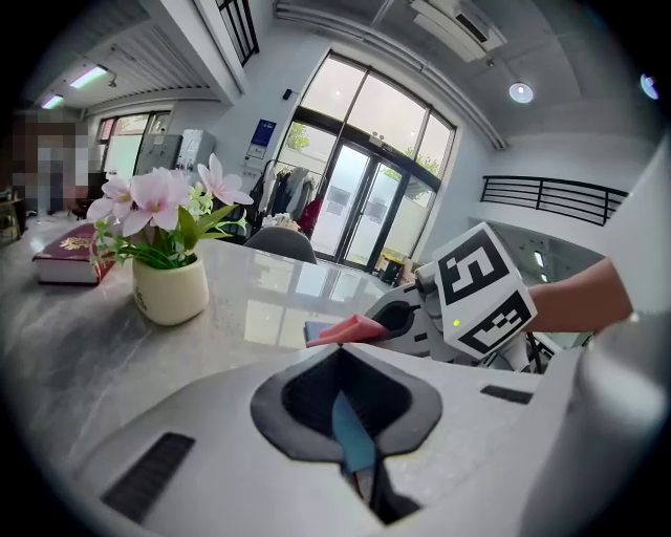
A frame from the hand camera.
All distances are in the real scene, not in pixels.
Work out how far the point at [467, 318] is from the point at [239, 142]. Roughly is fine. 3.4 m.
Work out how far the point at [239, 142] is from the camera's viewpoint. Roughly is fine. 2.0 m.
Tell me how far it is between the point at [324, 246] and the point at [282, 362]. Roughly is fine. 3.3 m.
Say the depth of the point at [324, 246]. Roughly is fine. 3.3 m.
